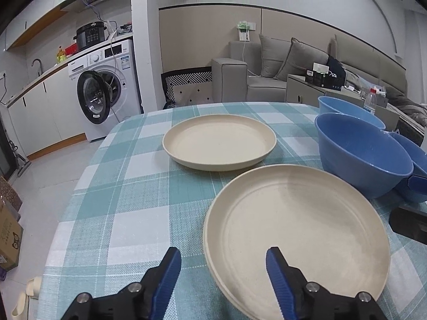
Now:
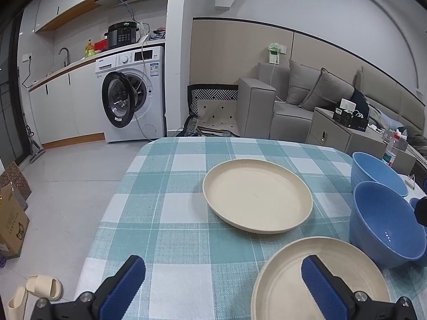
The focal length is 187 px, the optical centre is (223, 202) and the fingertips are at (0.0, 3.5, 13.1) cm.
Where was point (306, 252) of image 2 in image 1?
[272, 183]
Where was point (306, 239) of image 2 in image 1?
[267, 167]
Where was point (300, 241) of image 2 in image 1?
[261, 169]
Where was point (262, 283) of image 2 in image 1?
[216, 213]
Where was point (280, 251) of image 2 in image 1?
[236, 179]
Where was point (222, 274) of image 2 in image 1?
[180, 213]
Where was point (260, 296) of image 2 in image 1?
[215, 225]
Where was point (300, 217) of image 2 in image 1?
[263, 152]
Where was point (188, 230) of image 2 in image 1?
[149, 180]
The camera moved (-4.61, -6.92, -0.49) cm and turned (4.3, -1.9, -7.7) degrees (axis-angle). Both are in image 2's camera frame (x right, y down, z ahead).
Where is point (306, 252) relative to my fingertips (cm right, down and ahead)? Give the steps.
Match in image 1: (272, 183)
Lens distortion: too large to triangulate
Depth by eye ≈ 23.9 cm
Right of the camera ≈ 11.8 cm
Down from the camera ≈ 7.2 cm
Offset = (right, down, depth) − fingertips = (11.8, 7.2, 23.9) − (0.0, 3.5, 13.1) = (11.8, 3.7, 10.8) cm
Between the fingers? no
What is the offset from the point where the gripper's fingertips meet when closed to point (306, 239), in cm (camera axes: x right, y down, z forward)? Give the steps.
Match in image 1: (267, 167)
Lens distortion: too large to triangulate
Depth by eye ≈ 23.4 cm
Right of the camera ≈ 11.3 cm
Down from the camera ≈ 5.2 cm
Offset = (right, down, depth) − fingertips = (11.3, 5.2, 23.4) − (0.0, 3.5, 13.1) = (11.3, 1.7, 10.3) cm
Between the fingers? no
